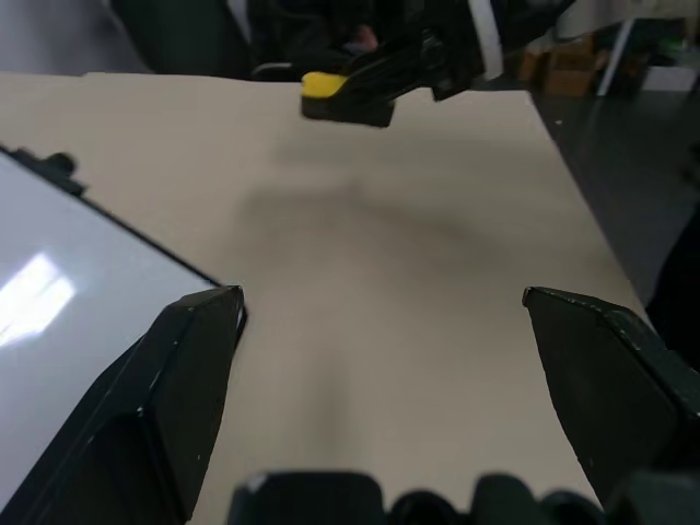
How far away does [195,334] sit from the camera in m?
0.073

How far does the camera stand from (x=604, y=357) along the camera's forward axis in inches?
2.88

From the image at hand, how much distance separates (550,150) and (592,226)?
122mm

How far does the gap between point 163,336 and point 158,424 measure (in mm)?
15

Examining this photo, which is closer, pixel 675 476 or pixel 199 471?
pixel 675 476

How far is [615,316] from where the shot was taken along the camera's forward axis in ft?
0.244

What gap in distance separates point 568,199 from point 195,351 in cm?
35.4

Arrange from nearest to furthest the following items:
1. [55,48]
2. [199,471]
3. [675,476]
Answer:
[675,476] → [199,471] → [55,48]

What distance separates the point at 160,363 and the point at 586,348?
0.240 feet

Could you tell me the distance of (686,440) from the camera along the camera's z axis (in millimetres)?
57

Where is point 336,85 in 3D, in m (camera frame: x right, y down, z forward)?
(-0.009, -0.113, 0.271)

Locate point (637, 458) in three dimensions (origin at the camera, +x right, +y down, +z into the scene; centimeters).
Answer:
(4.3, 2.9, 6.4)

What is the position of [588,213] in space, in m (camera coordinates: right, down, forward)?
(0.188, -0.040, 0.337)

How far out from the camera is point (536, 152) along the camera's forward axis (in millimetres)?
411

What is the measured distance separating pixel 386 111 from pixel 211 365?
0.245 m

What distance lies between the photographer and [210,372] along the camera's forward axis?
0.081 meters

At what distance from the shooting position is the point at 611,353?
72 mm

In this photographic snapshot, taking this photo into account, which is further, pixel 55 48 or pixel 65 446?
pixel 55 48

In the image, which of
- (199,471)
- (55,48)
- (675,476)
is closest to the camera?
(675,476)

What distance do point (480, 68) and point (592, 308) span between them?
0.652 feet

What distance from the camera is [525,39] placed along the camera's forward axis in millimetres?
228

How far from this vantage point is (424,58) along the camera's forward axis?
0.244m

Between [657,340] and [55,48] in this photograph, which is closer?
[657,340]
